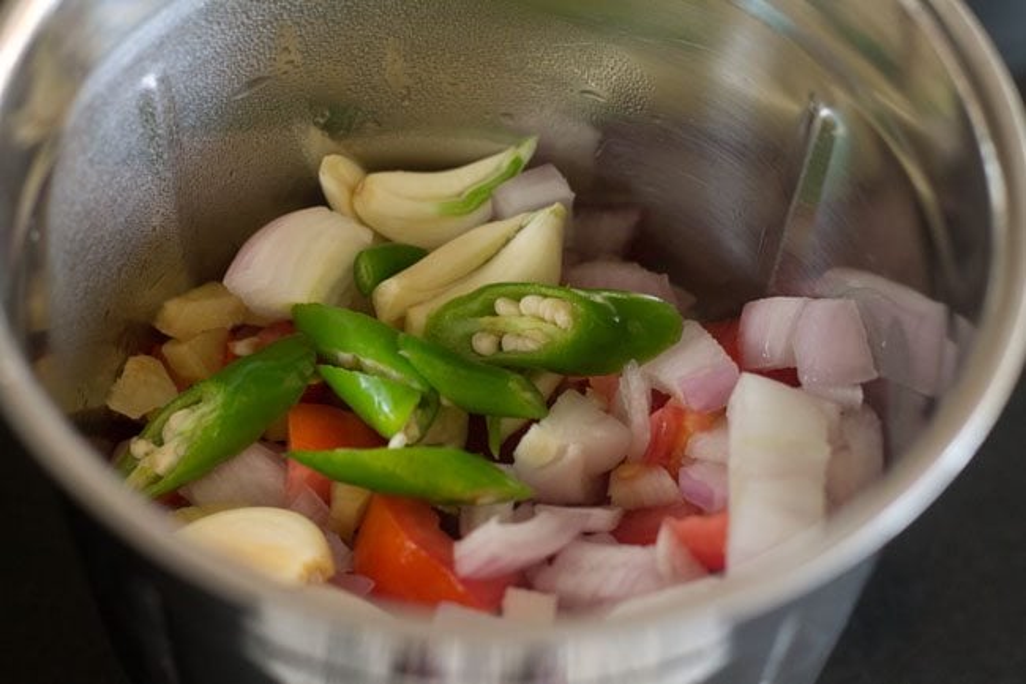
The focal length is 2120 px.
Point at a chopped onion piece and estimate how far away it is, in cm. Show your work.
Position in the image: (774, 465)
Edge pixels: (766, 550), (780, 383)
Apparent size = √((780 − 766)² + (550 − 383)²) = 168 px
Real size ≈ 2.3 cm
Distance from the camera = focal length × real size ÷ apparent size = 2120 × 2.3 ÷ 168 = 29.0 cm
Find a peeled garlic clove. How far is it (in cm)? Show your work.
Position in the image: (436, 198)
Edge pixels: (362, 220), (529, 160)
Apparent size = √((529 − 362)² + (220 − 160)²) = 177 px
Real size ≈ 2.7 cm
Distance from the camera = focal length × real size ÷ apparent size = 2120 × 2.7 ÷ 177 = 32.3 cm
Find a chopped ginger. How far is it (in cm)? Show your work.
Position in the image: (199, 311)
Edge pixels: (153, 323), (240, 302)
Apparent size = √((240 − 153)² + (323 − 302)²) = 89 px
Real size ≈ 1.4 cm
Distance from the camera = focal length × real size ÷ apparent size = 2120 × 1.4 ÷ 89 = 33.3 cm
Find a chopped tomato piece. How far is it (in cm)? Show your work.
Position in the image: (417, 558)
Edge pixels: (363, 522), (496, 608)
Apparent size = √((496 − 363)² + (608 − 522)²) = 158 px
Real size ≈ 2.1 cm
Distance from the camera = focal length × real size ÷ apparent size = 2120 × 2.1 ÷ 158 = 28.2 cm
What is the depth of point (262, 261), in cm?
31.4
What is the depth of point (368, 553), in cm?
28.8
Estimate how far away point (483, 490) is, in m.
0.288
